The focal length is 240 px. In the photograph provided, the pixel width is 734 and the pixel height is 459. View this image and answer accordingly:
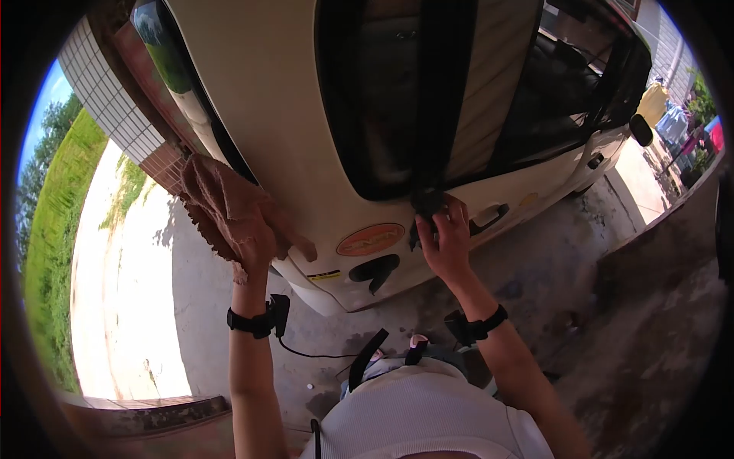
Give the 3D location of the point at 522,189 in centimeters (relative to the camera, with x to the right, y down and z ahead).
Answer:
(42.3, -10.5, 57.5)

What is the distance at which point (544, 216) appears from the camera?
3.937 feet

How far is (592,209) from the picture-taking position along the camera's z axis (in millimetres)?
1313

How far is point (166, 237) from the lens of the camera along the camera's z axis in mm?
1498

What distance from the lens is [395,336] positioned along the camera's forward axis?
1.196 meters

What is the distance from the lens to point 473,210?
1.646 feet

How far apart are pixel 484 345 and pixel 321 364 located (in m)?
1.156

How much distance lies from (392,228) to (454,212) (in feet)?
0.485

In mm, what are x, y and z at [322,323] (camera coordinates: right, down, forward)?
(-304, 561, 1268)

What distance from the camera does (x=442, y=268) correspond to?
1.123 ft

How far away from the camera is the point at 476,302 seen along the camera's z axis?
0.334 m

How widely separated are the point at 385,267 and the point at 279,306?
0.297m

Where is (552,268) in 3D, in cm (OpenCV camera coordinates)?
(107.9, 25.8, 111.5)

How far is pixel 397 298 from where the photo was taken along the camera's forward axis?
140.1cm

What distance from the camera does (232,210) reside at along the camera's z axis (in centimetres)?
19.1
